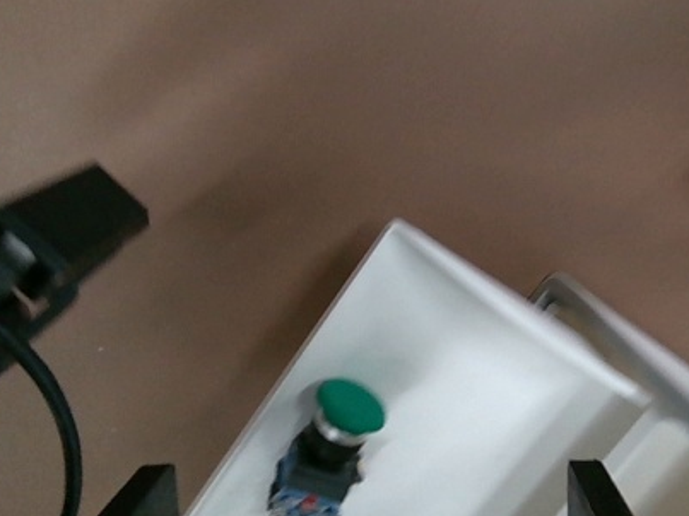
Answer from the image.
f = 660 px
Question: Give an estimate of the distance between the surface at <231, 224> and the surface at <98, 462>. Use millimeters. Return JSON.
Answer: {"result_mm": 194}

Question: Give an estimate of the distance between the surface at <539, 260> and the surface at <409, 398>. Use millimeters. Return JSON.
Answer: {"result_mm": 134}

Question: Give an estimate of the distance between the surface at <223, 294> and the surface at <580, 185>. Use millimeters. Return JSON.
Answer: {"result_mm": 239}

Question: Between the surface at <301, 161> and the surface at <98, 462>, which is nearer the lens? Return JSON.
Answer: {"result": "surface at <301, 161>"}

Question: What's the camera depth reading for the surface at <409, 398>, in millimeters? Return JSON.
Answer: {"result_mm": 370}

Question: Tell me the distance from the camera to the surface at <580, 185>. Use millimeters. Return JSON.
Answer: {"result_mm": 411}

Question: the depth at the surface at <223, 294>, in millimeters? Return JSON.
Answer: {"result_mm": 432}

